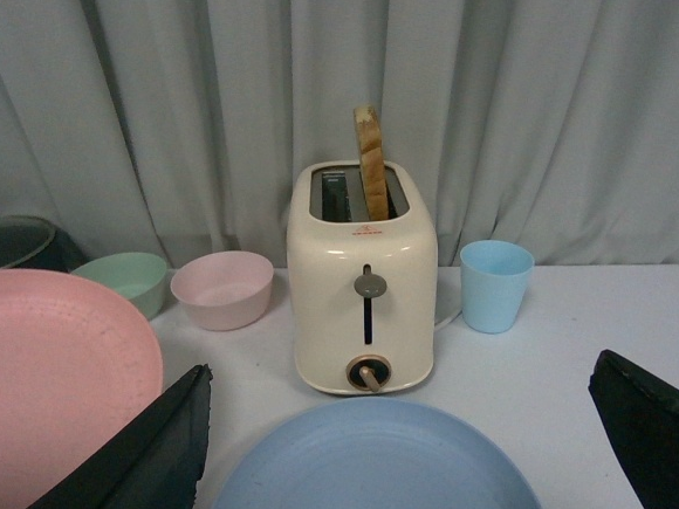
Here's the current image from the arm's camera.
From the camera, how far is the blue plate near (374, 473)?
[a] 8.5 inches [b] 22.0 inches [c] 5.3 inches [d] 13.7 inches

[d]

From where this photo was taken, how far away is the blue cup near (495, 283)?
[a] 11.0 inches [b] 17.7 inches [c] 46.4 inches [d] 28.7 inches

[b]

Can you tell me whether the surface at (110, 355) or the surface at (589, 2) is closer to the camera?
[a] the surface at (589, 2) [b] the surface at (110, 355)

[b]

